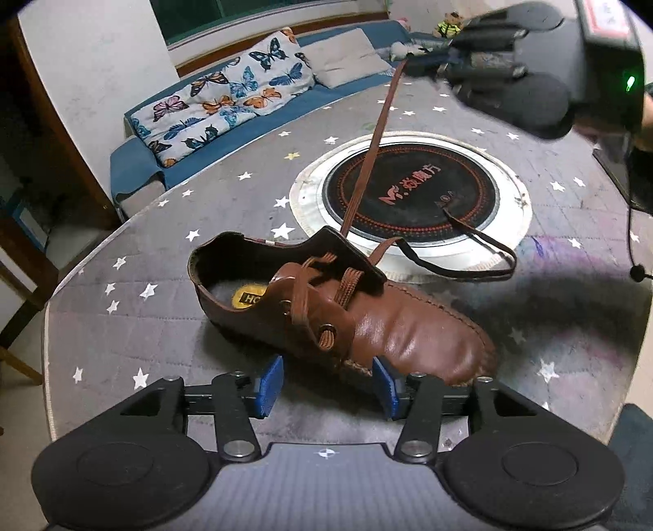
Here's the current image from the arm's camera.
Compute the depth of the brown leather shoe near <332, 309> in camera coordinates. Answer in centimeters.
Close to 17.9 cm.
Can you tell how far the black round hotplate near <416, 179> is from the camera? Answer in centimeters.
Estimated at 38.1 cm.
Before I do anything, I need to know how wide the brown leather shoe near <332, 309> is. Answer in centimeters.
7.9 cm
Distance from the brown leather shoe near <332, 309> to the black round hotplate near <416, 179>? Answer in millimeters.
Roughly 282 mm.
